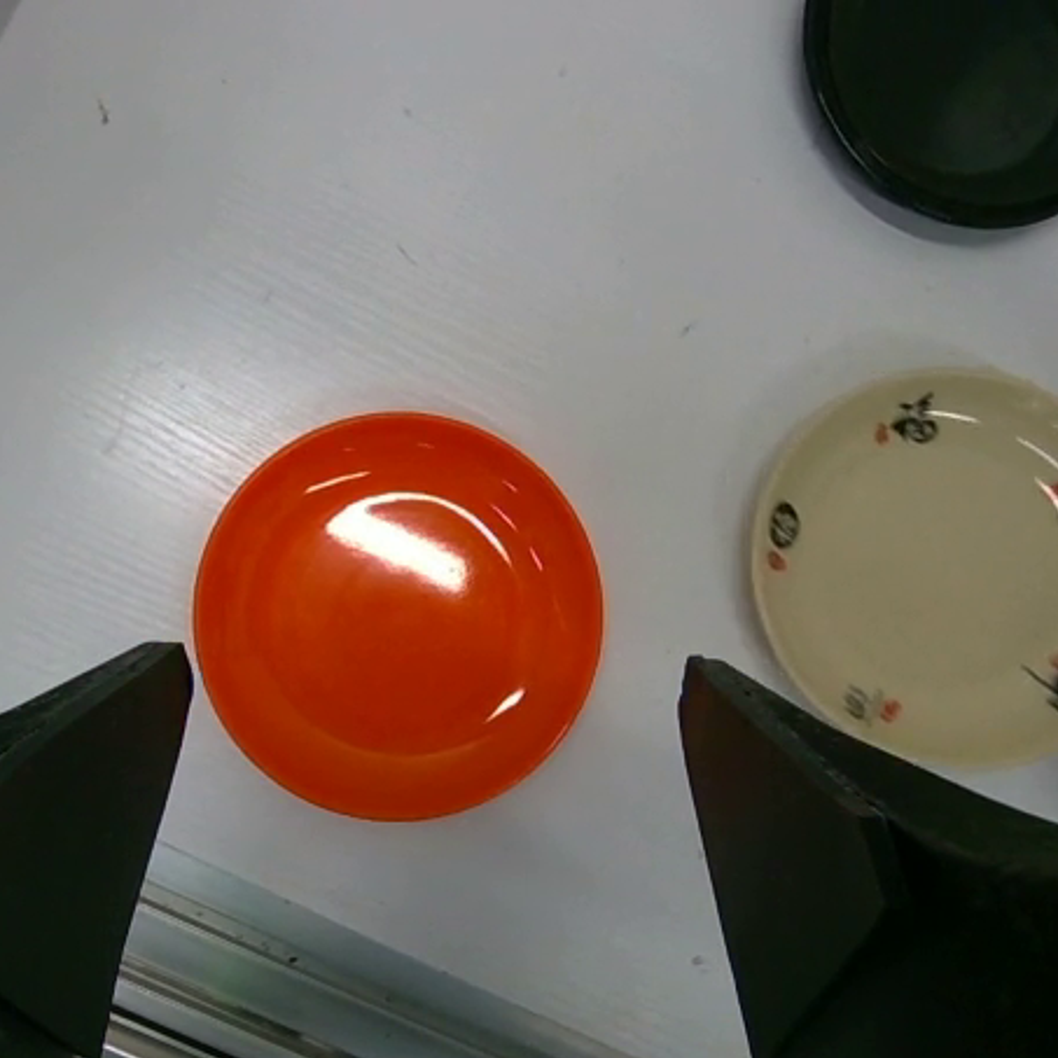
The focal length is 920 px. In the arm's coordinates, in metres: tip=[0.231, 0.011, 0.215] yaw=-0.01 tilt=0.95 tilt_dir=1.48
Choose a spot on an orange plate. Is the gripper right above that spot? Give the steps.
Orange plate: at (400, 582)
Where the gripper would land: (387, 646)
Offset right in the picture ≈ 0.005 m
Offset up in the picture ≈ 0.024 m
Picture right, in the arm's axes = (cos(yaw), sin(yaw)) = (cos(-0.01), sin(-0.01)) = (1.000, -0.010)
Picture up, in the arm's axes = (-sin(yaw), cos(yaw)) = (0.010, 1.000)
Move = offset right · picture right + offset up · picture up = 0.005 · (1.000, -0.010) + 0.024 · (0.010, 1.000) = (0.005, 0.024) m
New position = tip + move = (0.231, 0.011) + (0.005, 0.024) = (0.236, 0.035) m
Distance to move = √(0.005² + 0.024²) = 0.025 m
Lined up (within 0.02 m)? 0.025 ≥ 0.02, so no
